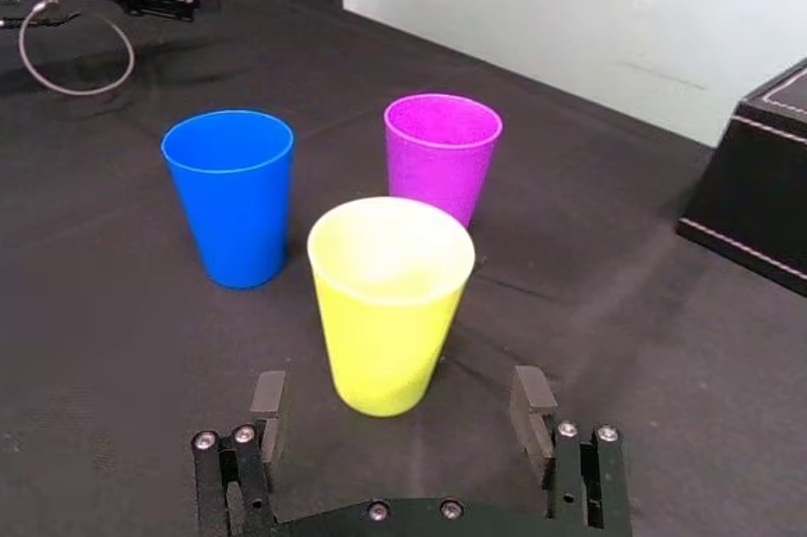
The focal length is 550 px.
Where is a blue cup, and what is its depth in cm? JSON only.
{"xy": [228, 156], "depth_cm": 30.6}
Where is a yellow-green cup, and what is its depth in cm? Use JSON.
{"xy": [393, 258], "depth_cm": 24.7}
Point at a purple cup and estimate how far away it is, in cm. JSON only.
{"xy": [426, 129], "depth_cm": 33.7}
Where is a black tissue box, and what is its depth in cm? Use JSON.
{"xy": [746, 212], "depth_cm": 32.3}
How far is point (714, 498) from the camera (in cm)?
22.1
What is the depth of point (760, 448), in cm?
24.0
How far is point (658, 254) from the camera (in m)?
0.344
